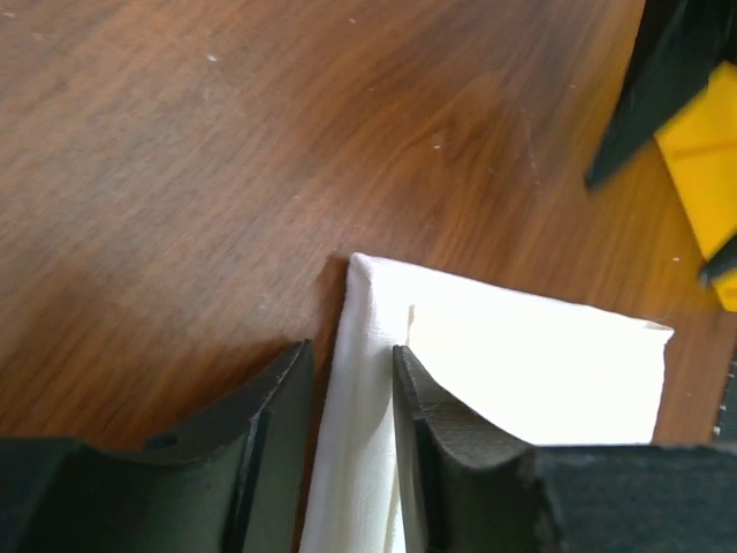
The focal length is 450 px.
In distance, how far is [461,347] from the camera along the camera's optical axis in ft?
0.629

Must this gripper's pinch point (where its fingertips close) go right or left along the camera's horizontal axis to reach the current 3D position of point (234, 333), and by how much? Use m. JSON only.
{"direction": "left", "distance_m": 0.036}

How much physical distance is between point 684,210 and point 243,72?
355 millimetres

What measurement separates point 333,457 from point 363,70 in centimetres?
14.1

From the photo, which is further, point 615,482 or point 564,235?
point 564,235

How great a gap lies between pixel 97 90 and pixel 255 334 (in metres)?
0.080

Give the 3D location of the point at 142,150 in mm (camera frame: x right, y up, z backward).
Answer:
(-65, 36, -123)

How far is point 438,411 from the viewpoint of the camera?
9.0 cm

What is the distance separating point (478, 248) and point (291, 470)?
13.8cm

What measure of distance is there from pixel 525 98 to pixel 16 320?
22.7 cm

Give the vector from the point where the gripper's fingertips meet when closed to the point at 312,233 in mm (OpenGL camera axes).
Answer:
(-14, 41, -7)

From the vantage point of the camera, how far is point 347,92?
163mm

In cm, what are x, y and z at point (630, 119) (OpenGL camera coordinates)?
(10.6, 6.7, -18.6)

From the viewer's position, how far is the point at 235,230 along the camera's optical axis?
13.9 cm

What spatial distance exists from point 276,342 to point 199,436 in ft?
0.239

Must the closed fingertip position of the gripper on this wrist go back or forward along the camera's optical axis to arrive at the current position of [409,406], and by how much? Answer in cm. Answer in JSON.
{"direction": "back", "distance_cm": 5.2}

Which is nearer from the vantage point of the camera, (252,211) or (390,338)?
(252,211)

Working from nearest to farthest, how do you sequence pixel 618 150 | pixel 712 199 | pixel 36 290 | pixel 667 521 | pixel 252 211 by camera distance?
pixel 667 521 < pixel 36 290 < pixel 252 211 < pixel 618 150 < pixel 712 199

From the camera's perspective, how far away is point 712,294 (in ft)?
1.278

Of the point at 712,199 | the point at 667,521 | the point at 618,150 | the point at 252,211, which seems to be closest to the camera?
the point at 667,521

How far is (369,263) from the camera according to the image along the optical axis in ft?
0.519

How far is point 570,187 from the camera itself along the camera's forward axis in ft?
0.828

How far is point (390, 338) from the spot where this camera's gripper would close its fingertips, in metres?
0.021

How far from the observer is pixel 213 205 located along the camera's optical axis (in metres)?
0.135

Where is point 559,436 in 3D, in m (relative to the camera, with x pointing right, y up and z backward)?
(0.098, -0.083, -0.239)

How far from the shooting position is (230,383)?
5.43 inches

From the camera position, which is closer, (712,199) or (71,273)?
(71,273)
